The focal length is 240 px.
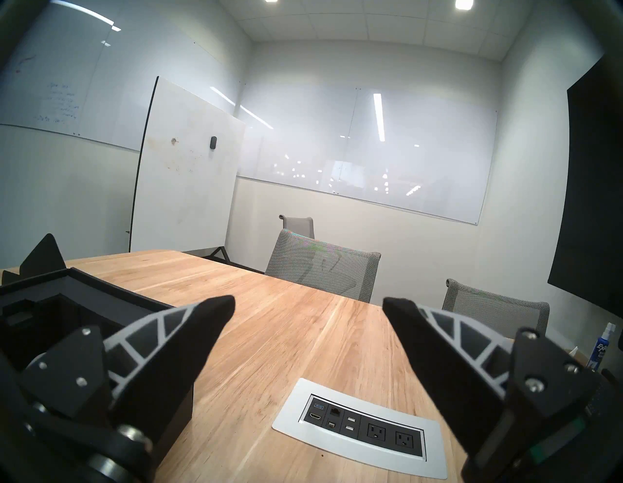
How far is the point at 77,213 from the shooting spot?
147.6 centimetres

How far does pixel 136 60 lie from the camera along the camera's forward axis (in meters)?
1.57

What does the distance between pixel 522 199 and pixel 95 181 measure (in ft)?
10.36

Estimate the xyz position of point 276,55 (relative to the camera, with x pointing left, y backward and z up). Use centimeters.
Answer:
(40.6, -275.1, 227.1)

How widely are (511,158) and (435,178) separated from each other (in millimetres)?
714

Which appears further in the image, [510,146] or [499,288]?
[510,146]

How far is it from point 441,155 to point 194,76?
2622 millimetres

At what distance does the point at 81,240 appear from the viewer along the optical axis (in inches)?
60.66

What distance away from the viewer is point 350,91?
2497mm

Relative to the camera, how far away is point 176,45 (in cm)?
185.9

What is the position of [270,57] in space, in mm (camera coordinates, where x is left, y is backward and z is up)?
(474, -2775, 2259)

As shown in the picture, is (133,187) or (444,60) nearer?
(133,187)

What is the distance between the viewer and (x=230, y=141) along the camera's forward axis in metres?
2.53

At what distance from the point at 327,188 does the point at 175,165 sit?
153.5 cm

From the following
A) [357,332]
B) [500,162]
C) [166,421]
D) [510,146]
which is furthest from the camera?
[500,162]

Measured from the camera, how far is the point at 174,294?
59.5 centimetres

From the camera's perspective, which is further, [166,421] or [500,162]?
[500,162]

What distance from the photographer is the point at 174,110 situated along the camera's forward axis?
1.81m

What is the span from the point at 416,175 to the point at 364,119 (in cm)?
82.4

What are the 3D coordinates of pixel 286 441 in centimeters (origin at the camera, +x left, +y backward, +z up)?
(2.8, -26.6, -26.7)

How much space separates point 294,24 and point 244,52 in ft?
2.48

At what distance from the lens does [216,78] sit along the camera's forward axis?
2.45 metres

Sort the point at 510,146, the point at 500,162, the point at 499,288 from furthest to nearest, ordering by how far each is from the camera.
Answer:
1. the point at 500,162
2. the point at 510,146
3. the point at 499,288
